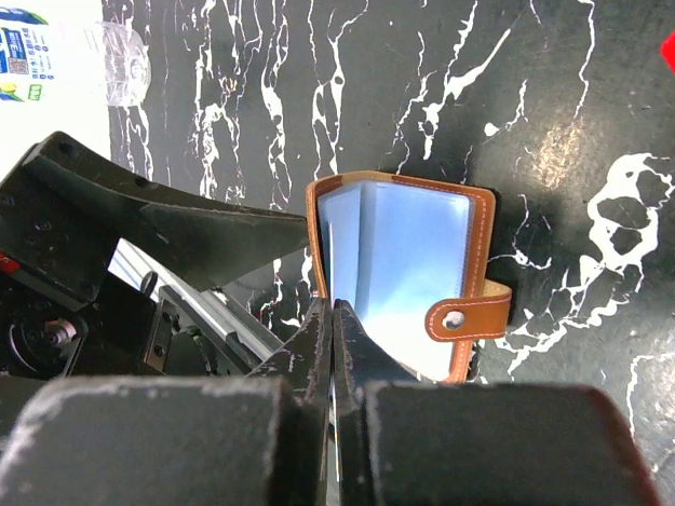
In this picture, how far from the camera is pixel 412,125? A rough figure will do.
0.21 m
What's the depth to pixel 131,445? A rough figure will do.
0.03 m
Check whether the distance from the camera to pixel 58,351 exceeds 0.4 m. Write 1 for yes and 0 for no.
0
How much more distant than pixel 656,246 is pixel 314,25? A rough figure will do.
0.09 m
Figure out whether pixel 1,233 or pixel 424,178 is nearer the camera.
Pixel 1,233
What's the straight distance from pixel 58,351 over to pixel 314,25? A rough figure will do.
0.21 m
